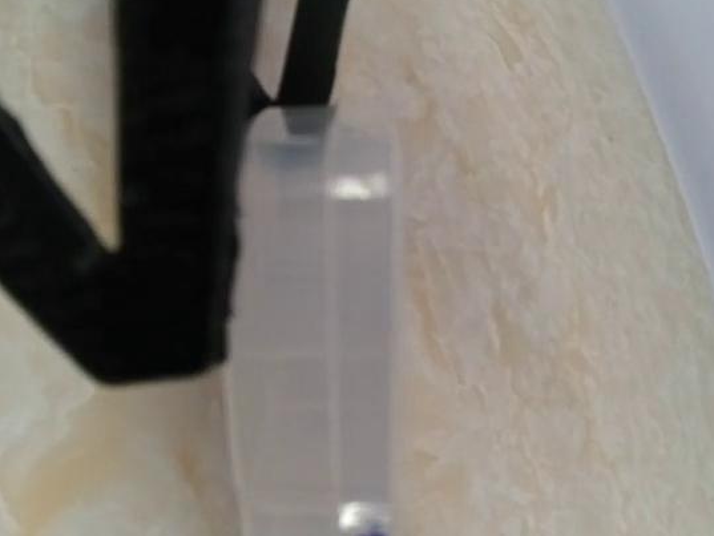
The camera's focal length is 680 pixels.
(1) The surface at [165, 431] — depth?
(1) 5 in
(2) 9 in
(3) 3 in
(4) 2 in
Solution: 2
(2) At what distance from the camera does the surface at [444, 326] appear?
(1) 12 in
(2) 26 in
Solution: 1
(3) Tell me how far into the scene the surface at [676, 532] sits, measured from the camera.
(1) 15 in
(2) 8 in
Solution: 1
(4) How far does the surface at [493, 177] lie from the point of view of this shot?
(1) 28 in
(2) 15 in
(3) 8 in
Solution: 2
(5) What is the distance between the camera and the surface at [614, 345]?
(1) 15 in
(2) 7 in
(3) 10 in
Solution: 1
